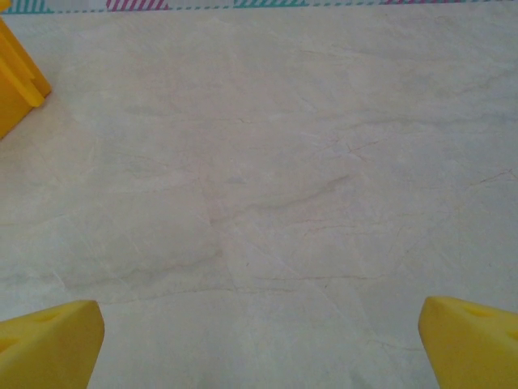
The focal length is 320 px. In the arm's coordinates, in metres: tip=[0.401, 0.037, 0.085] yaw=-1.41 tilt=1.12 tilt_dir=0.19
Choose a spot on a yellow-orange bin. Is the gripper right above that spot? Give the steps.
Yellow-orange bin: pixel (16, 81)
Where the gripper would land: (270, 363)
Error right in the picture ≈ -0.198 m
Error up in the picture ≈ 0.204 m
Picture right, in the arm's axes = (cos(yaw), sin(yaw)) = (cos(-1.41), sin(-1.41)) = (0.160, -0.987)
Picture up, in the arm's axes = (-sin(yaw), cos(yaw)) = (0.987, 0.160)
Move = error right × picture right + error up × picture up = -0.198 × (0.160, -0.987) + 0.204 × (0.987, 0.160) = (0.170, 0.228) m
Goal = tip + move = (0.401, 0.037) + (0.170, 0.228) = (0.571, 0.265) m
Distance to move = √(0.170² + 0.228²) = 0.284 m
Lined up (within 0.02 m)? 0.284 ≥ 0.02, so no
